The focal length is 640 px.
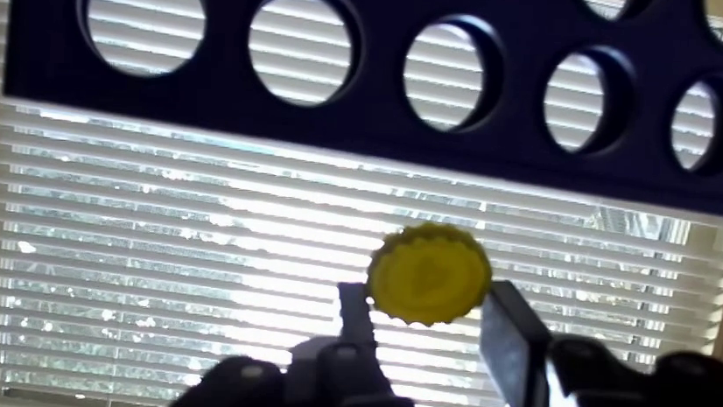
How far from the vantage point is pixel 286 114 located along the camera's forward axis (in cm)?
14.4

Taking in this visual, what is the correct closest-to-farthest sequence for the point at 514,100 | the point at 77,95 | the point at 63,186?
the point at 77,95 → the point at 514,100 → the point at 63,186

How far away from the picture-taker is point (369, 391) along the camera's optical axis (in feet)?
0.351

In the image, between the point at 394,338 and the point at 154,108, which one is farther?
the point at 394,338

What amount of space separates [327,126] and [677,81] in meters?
0.090

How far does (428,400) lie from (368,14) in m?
0.730

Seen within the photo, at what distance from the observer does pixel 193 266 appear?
0.734m

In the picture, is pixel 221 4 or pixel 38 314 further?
pixel 38 314

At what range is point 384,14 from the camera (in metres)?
0.148

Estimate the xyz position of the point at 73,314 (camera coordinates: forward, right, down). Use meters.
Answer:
(0.716, -0.333, 0.129)

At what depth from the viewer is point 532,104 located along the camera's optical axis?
0.160 metres

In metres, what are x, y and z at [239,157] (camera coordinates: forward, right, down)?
(0.727, -0.140, -0.052)

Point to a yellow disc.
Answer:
[431, 274]

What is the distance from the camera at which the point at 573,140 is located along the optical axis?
2.587 feet

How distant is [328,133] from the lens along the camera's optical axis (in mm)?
147

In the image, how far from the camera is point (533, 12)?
157 millimetres

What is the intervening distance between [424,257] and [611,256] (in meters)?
0.721

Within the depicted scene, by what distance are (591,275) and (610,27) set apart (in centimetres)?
70.7
